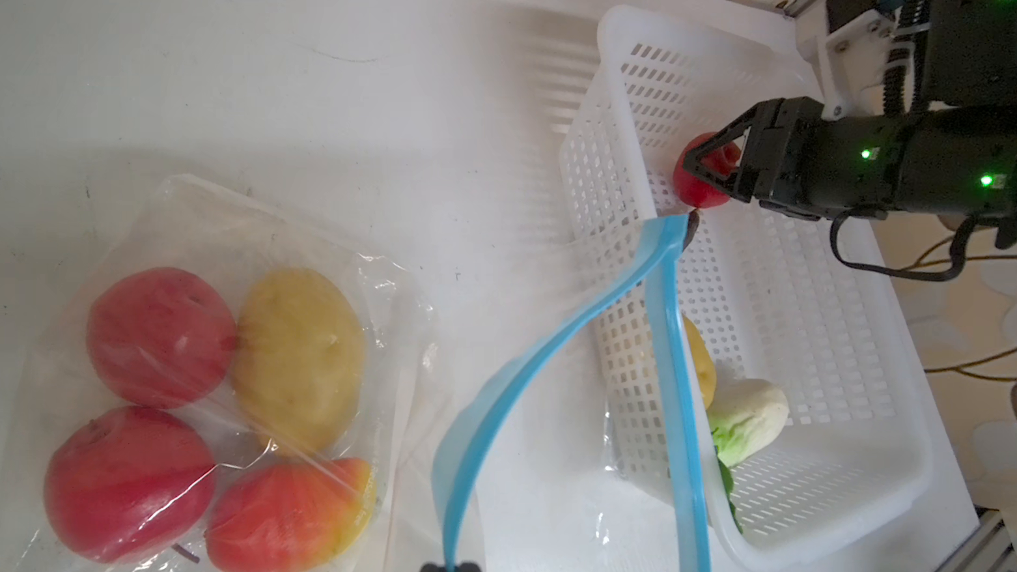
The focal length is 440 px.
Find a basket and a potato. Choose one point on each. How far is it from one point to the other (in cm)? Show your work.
Basket: at (797, 320), depth: about 40.4 cm
Potato: at (298, 367), depth: about 22.1 cm
Offset across the image: about 40.1 cm
Depth offset = 40.4 - 22.1 = 18.3 cm
Straight-line distance = sqrt(offset across the image^2 + depth offset^2) = sqrt(40.1^2 + 18.3^2) = 44.1 cm
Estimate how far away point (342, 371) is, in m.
0.233
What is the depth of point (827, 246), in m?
0.386
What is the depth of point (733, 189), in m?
0.348
